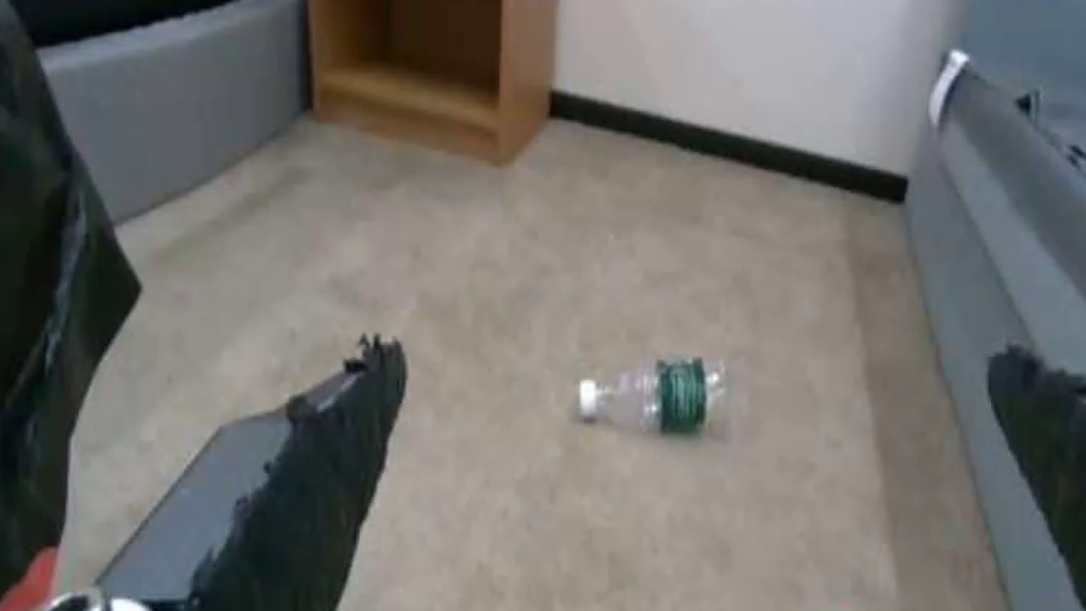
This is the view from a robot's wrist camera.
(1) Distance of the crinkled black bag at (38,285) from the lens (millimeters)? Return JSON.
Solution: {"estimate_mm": 318}
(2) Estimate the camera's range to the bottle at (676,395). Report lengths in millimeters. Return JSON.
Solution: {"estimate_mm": 827}
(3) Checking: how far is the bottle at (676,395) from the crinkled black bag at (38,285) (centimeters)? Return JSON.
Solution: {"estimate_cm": 60}
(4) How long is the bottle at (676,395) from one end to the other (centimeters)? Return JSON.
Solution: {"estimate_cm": 18}
